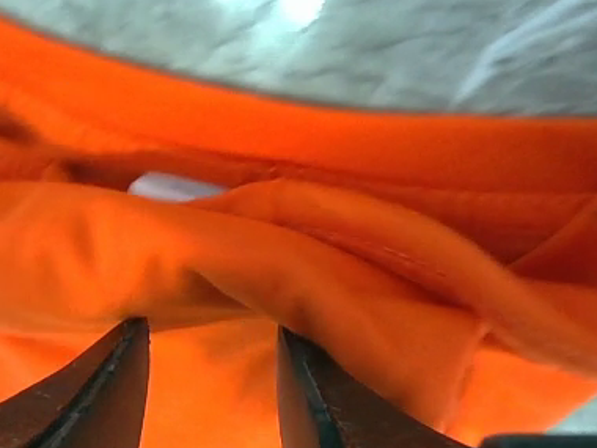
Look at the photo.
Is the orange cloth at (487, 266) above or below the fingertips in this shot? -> above
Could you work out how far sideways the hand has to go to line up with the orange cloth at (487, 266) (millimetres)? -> right by 55mm
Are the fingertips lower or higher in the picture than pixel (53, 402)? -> higher
